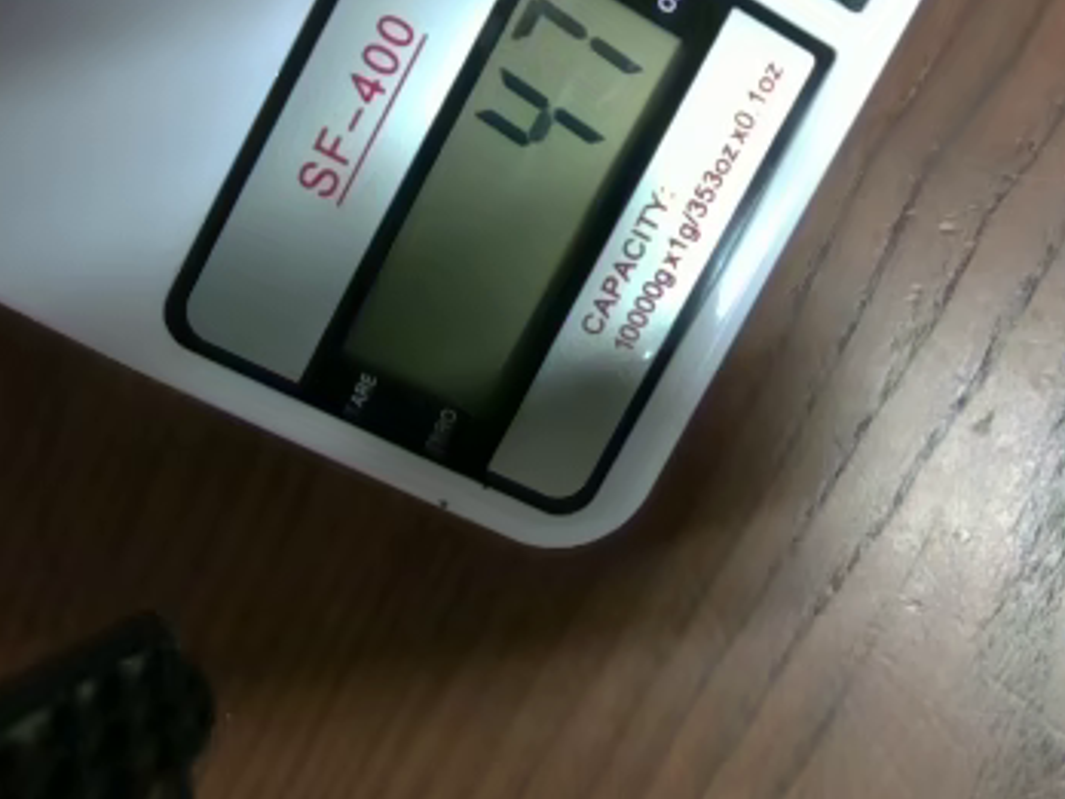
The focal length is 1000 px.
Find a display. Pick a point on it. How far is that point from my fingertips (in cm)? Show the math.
Where the fingertips would meet: at (666, 687), depth ≈ 9.5 cm
Display: at (579, 62), depth ≈ 12.1 cm
Ahead = object depth - fingertip depth = 12.1 - 9.5 = 2.6 cm
Right of the fingertips ≈ -1.1 cm
Down from the fingertips ≈ -6.7 cm
Straight-line distance = sqrt(ahead^2 + right^2 + down^2) = sqrt(2.6^2 + (-1.1)^2 + (-6.7)^2) = 7.3 cm
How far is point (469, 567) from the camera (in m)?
0.146
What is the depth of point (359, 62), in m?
0.116
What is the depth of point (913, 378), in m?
0.148
